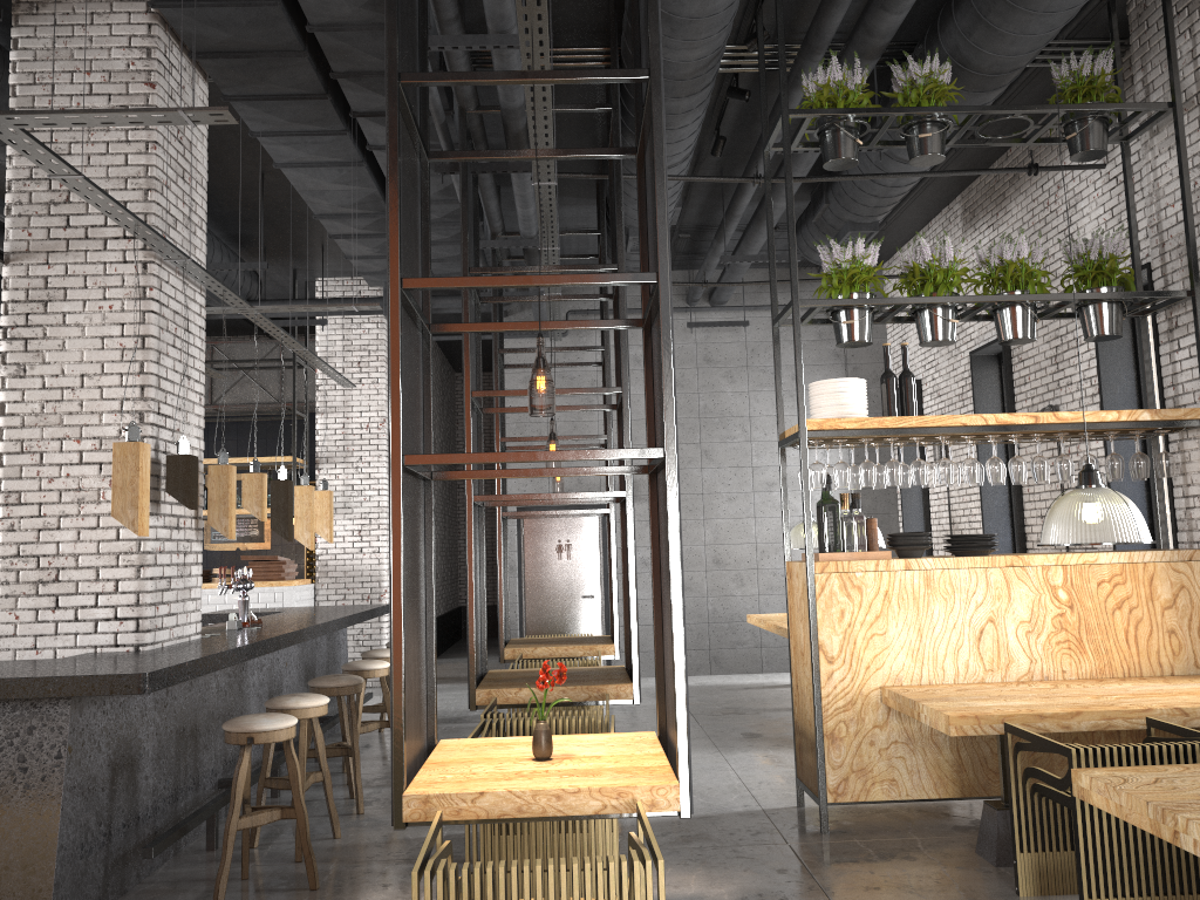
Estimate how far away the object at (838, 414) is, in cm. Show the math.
Edge pixels: (808, 414), (867, 413)
Physical size ~ 34.3 cm
Size in pixels = sqrt((867 - 808)**2 + (414 - 413)**2) = 59 px
Focal length ~ 1040 px
Distance from the camera = focal length * physical size / size in pixels = 1040 * 34.3 / 59 = 604.6 cm
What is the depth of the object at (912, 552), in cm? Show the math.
Edge pixels: (892, 552), (932, 552)
Physical size ~ 23.4 cm
Size in pixels = 932 - 892 = 40 px
Distance from the camera = focal length * physical size / size in pixels = 1040 * 23.4 / 40 = 608.4 cm
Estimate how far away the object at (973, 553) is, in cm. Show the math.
Edge pixels: (946, 552), (996, 552)
Physical size ~ 28.5 cm
Size in pixels = 996 - 946 = 50 px
Distance from the camera = focal length * physical size / size in pixels = 1040 * 28.5 / 50 = 592.8 cm
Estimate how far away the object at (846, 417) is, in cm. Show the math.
Edge pixels: (819, 418), (868, 416)
Physical size ~ 28.6 cm
Size in pixels = sqrt((868 - 819)**2 + (418 - 416)**2) = 49 px
Distance from the camera = focal length * physical size / size in pixels = 1040 * 28.6 / 49 = 607.0 cm
